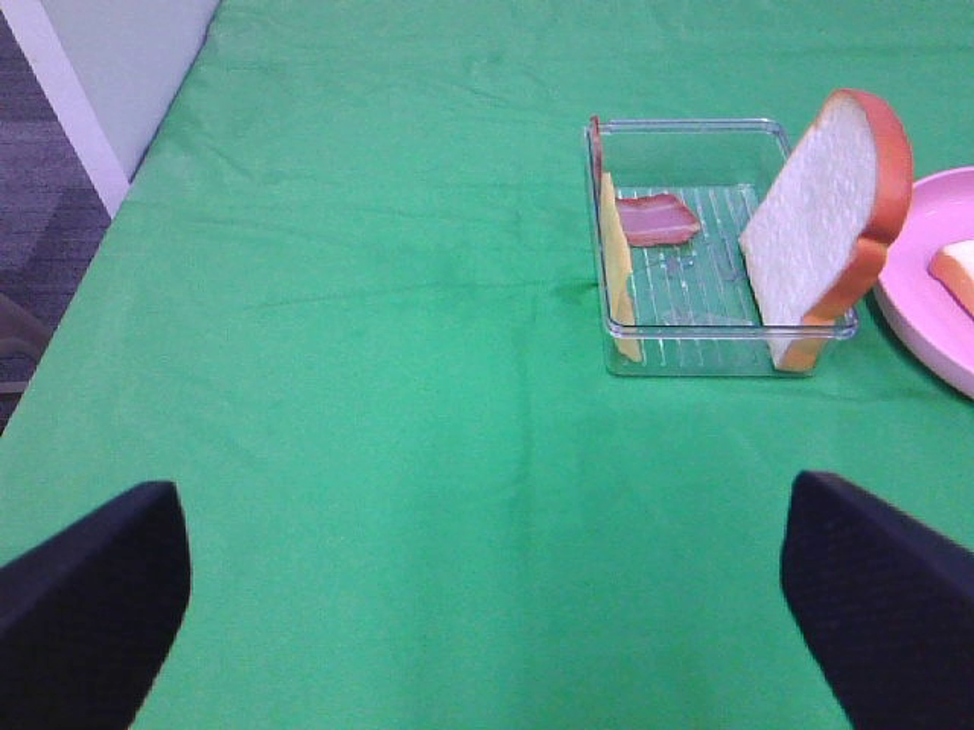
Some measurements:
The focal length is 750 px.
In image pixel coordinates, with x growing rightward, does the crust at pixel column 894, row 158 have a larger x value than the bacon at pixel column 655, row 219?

yes

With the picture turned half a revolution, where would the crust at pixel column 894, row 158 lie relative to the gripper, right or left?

left

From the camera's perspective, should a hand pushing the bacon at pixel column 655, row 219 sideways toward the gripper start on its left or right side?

right

